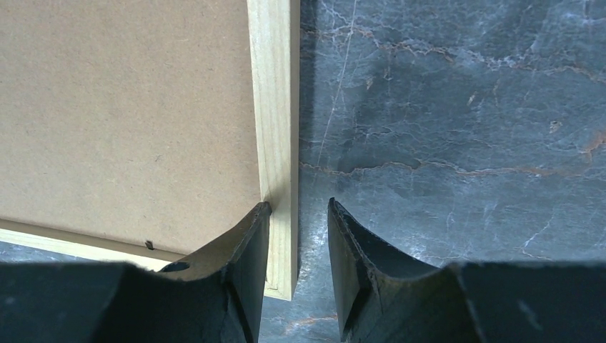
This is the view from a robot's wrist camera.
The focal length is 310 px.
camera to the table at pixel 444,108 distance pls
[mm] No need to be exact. 123
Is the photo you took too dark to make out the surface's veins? No, they are clearly visible
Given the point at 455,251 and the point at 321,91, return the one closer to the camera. point at 321,91
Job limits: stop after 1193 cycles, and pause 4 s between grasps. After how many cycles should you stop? 1193 cycles
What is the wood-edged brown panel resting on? A dark blue-grey, stone-look surface
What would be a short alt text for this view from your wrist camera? Black gripper fingers at a wooden frame's corner
